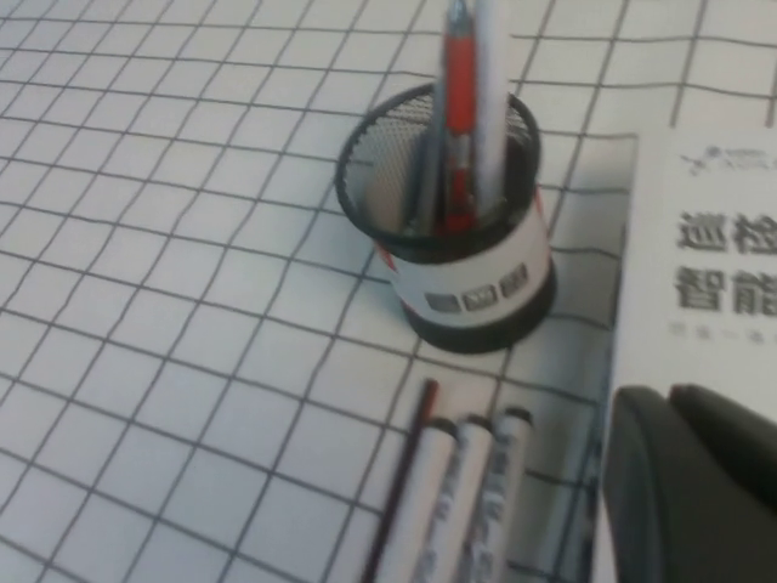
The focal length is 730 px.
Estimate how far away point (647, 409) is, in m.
0.10
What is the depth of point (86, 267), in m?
0.51
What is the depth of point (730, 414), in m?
0.10
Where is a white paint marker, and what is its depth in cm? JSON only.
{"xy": [435, 450], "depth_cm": 34.7}
